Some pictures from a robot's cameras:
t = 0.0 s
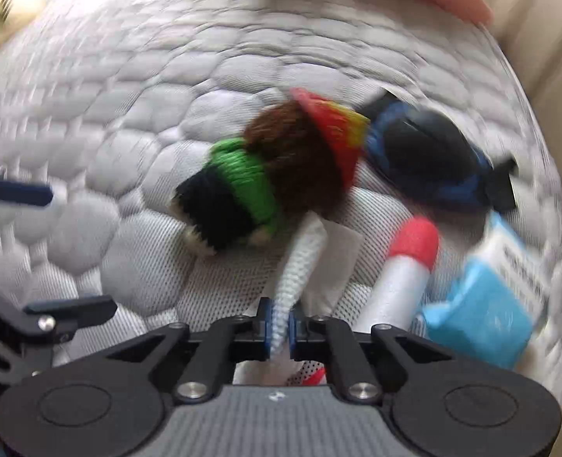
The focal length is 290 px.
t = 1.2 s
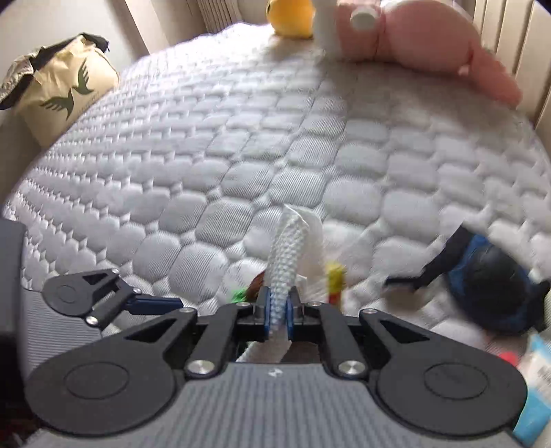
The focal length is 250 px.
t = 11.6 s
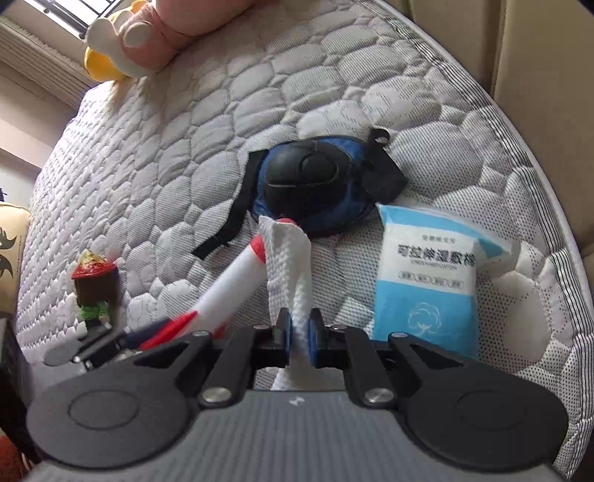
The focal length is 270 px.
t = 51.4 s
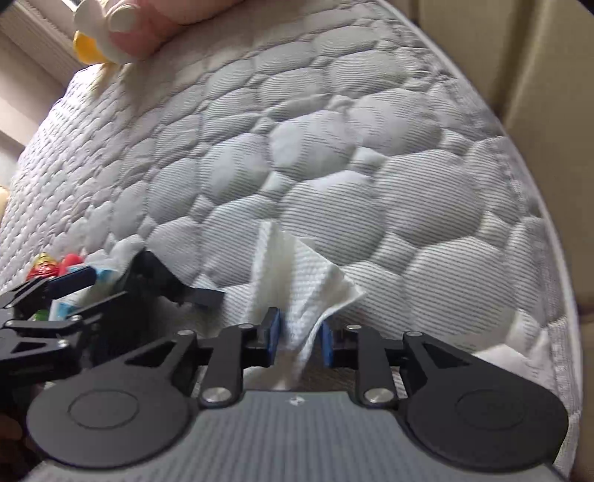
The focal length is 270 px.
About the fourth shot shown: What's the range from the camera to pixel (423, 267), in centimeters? Its depth is about 15.3 cm.
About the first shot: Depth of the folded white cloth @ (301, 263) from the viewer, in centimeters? 13.8 cm, roughly.
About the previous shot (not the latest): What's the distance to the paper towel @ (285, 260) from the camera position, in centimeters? Looks like 13.8 cm.
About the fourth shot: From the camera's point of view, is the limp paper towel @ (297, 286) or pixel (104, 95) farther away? The more distant is pixel (104, 95).
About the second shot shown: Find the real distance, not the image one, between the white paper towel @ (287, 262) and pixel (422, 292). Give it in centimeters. It comes to 13.6 cm.
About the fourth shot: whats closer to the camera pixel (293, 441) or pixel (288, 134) Going with pixel (293, 441).
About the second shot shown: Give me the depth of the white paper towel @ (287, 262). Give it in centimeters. Close to 13.5 cm.
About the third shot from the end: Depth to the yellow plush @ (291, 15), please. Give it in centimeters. Looks like 44.1 cm.
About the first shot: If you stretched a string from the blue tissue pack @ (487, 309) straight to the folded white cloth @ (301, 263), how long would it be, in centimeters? They're about 10.3 cm apart.
